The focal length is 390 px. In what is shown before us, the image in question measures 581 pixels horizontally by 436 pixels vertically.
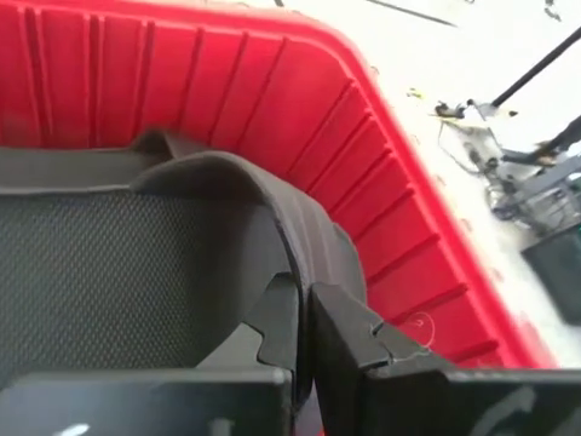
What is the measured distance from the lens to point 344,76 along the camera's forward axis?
292mm

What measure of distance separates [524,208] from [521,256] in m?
0.371

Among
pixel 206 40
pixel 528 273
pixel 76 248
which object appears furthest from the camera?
pixel 528 273

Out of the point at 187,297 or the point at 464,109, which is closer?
the point at 187,297

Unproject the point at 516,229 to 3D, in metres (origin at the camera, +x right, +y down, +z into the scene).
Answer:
(1.368, 0.071, 2.480)

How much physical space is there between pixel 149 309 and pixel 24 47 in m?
0.181

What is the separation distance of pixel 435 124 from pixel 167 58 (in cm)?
272.8

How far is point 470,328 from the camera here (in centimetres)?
22.3

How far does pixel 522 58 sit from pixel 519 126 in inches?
66.20

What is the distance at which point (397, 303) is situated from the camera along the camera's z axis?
0.884 feet

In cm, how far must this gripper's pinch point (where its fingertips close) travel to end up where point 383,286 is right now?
18.4

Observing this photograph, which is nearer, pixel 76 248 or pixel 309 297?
pixel 309 297

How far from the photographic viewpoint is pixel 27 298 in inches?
5.26

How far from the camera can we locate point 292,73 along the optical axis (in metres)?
0.304

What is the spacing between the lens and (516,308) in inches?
8.48

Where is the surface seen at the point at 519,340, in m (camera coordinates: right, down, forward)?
(0.116, 0.062, 0.206)

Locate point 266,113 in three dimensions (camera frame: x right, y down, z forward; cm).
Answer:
(-2.1, -8.9, 33.3)

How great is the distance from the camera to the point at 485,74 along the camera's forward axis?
3665mm

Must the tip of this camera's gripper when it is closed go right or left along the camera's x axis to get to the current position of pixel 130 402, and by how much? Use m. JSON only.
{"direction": "left", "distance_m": 0.017}

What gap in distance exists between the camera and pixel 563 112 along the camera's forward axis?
9.047 feet

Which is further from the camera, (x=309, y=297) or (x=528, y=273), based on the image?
(x=528, y=273)

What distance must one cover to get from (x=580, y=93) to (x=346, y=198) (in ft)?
10.197

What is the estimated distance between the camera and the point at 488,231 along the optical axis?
2339mm

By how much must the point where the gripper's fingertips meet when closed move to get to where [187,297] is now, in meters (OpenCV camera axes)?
(-0.043, 0.012, 0.041)

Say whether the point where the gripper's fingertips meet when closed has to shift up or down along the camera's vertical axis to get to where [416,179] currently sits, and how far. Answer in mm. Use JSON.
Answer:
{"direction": "up", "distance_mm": 43}

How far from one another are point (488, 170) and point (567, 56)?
0.877m

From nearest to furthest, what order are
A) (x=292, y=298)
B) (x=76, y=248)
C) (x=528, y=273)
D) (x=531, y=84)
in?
(x=292, y=298)
(x=76, y=248)
(x=528, y=273)
(x=531, y=84)
